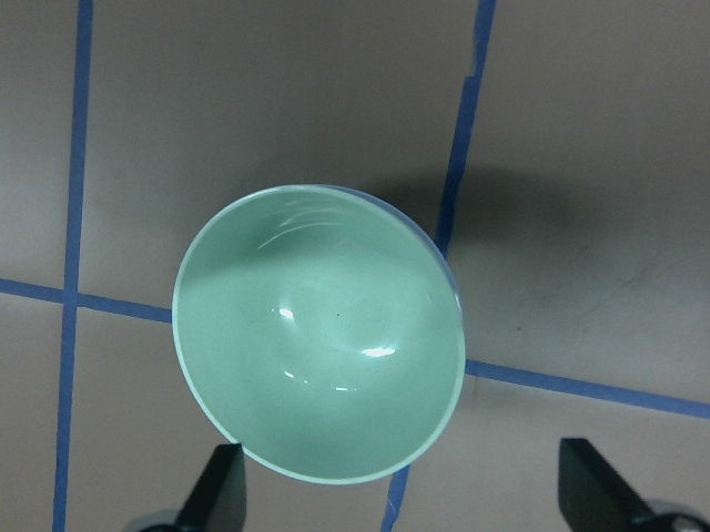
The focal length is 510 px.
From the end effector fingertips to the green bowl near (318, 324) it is 16.8 cm.
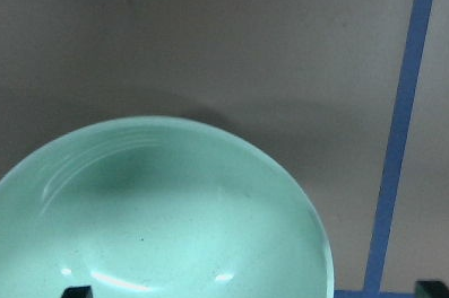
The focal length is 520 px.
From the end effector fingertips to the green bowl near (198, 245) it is 10.3 cm.
